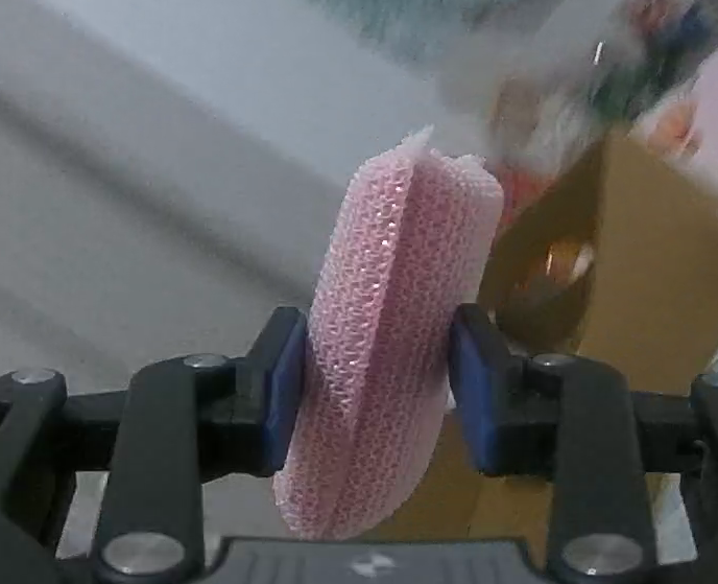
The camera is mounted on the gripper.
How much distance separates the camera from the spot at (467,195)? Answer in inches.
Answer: 5.3
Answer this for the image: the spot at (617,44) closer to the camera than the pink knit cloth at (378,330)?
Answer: No.
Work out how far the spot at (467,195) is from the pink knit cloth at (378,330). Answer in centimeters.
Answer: 2.8
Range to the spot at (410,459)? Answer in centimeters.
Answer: 14.2
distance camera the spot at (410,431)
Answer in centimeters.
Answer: 13.9
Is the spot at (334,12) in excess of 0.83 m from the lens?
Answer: Yes.
